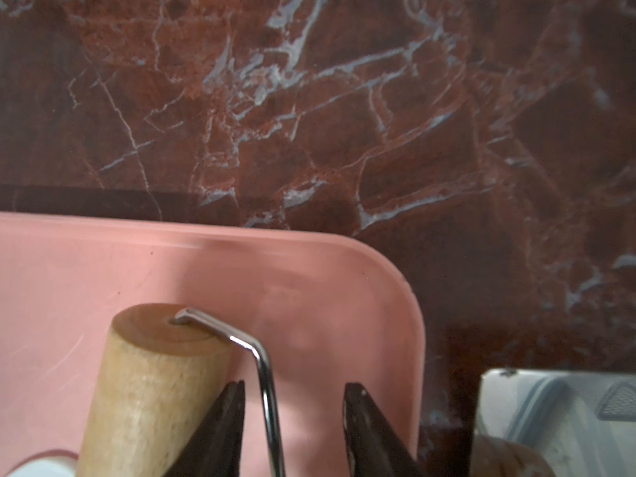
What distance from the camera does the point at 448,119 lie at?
104 mm

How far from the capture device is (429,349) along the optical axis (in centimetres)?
10.8

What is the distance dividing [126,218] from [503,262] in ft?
0.504

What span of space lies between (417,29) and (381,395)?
5.05 inches

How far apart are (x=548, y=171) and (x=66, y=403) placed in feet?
0.721

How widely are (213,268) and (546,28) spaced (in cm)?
14.5

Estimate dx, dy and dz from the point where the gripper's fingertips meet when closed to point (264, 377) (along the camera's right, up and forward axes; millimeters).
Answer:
(-13, -1, 12)

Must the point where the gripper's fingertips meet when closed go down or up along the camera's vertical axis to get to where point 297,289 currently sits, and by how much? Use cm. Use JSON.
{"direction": "up", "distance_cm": 3.3}

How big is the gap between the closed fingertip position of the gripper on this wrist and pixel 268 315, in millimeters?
28

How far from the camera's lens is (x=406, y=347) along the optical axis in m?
0.099

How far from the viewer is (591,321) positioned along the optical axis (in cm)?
10.5

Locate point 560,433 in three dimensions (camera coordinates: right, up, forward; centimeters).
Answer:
(7.7, -5.8, 9.4)

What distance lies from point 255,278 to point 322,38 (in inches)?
3.57

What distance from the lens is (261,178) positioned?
10.8 centimetres

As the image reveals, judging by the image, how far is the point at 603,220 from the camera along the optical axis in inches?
4.08

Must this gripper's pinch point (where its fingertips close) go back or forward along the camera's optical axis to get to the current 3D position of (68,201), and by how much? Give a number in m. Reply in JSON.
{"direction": "forward", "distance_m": 0.018}

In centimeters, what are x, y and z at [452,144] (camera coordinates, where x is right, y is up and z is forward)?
(4.9, 3.2, 10.4)

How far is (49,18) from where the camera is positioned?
0.356 feet

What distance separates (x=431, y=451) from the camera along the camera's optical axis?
0.109 meters

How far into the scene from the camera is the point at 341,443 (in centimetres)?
10.8

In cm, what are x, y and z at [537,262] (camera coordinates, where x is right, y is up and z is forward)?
(7.8, -0.8, 10.5)

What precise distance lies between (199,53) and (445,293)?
133 mm
